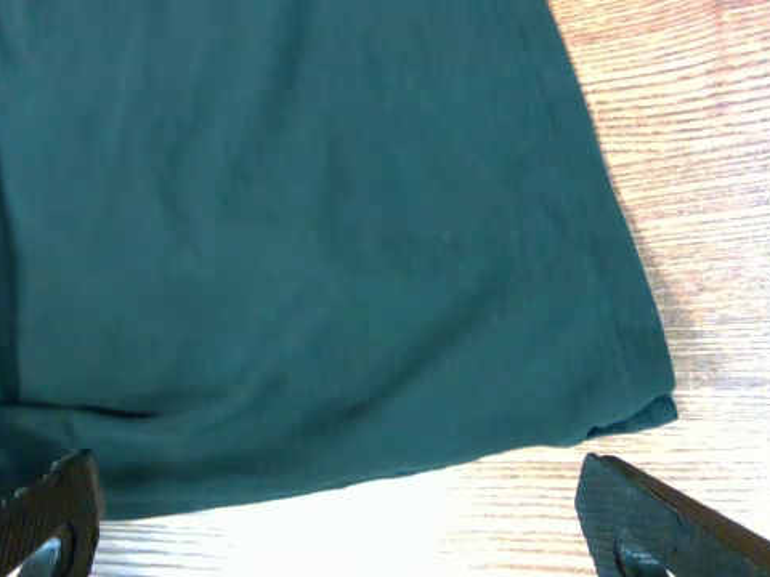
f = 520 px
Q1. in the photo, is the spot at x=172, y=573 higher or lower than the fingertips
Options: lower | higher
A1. lower

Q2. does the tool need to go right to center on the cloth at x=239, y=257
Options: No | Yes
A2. No

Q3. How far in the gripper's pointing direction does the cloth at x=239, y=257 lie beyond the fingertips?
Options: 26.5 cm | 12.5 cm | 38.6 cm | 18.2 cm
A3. 18.2 cm

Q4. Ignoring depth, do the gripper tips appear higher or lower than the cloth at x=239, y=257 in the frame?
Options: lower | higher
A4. lower

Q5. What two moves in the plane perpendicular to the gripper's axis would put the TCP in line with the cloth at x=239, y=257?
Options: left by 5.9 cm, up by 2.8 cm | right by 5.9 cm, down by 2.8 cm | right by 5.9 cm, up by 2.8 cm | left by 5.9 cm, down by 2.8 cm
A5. left by 5.9 cm, down by 2.8 cm

